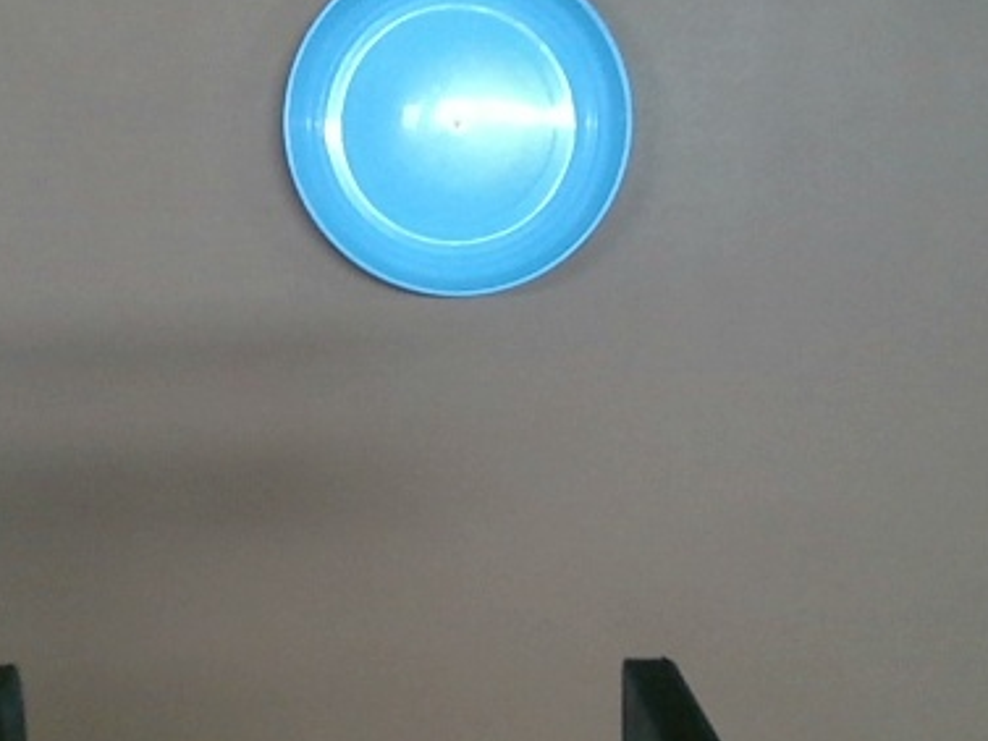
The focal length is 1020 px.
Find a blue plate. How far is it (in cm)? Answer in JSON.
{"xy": [459, 100], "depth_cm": 59.0}
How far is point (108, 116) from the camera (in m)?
0.601
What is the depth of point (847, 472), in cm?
61.3
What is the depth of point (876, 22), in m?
0.586
